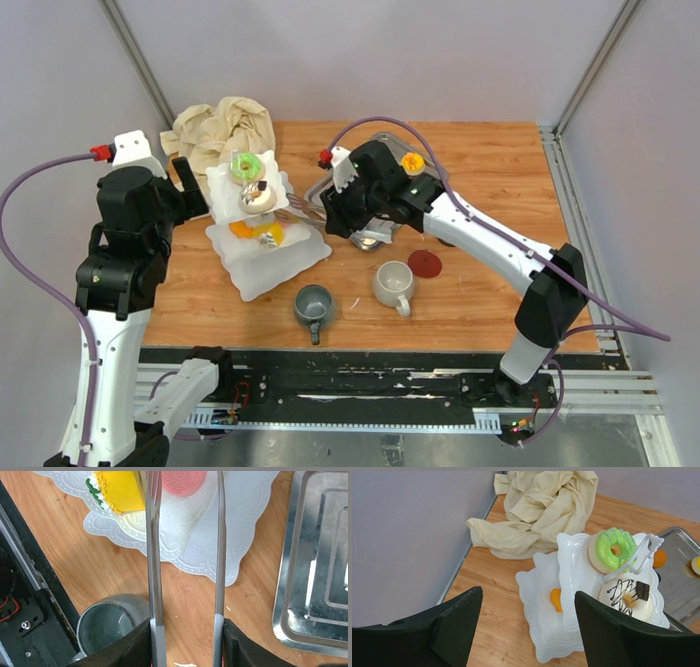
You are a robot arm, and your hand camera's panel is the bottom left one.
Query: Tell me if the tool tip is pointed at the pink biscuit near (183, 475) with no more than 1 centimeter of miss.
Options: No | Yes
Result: No
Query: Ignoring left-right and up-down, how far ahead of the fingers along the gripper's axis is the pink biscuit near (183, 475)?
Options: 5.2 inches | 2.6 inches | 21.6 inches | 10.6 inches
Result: 5.2 inches
